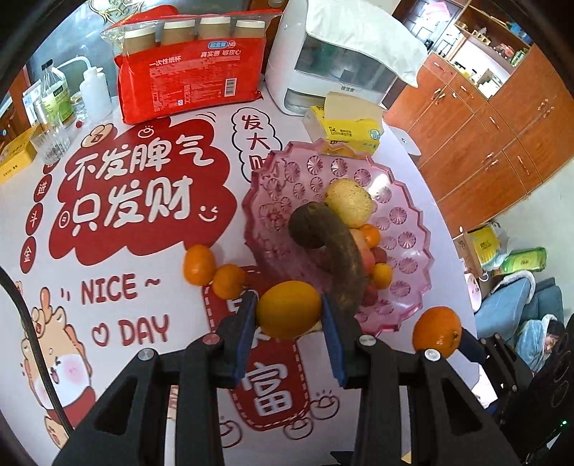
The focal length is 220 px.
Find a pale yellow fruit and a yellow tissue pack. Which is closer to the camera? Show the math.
Pale yellow fruit: pixel (350, 204), depth ≈ 27.3 cm
Yellow tissue pack: pixel (346, 124), depth ≈ 36.1 cm
Depths: 27.3 < 36.1
Closer: pale yellow fruit
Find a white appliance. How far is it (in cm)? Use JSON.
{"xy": [323, 68], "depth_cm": 31.0}
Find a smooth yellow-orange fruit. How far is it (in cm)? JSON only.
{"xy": [289, 310], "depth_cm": 10.7}
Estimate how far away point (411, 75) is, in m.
0.311
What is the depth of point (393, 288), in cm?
27.3
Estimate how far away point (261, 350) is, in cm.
23.7
